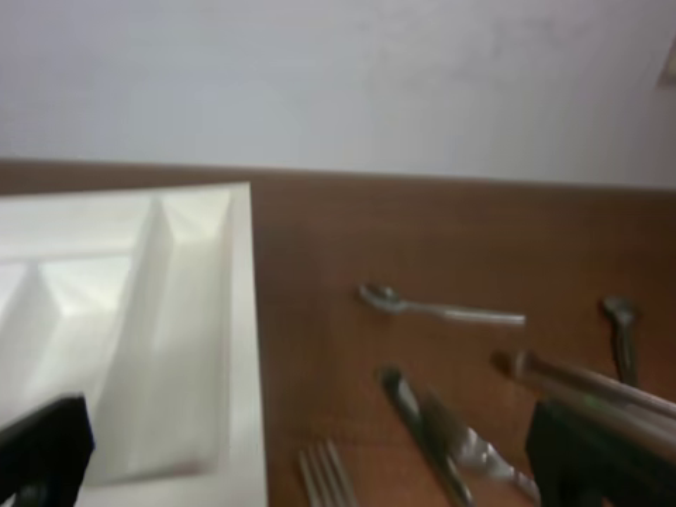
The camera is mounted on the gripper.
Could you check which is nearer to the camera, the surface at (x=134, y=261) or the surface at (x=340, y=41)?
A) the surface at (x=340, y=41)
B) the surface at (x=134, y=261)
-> B) the surface at (x=134, y=261)
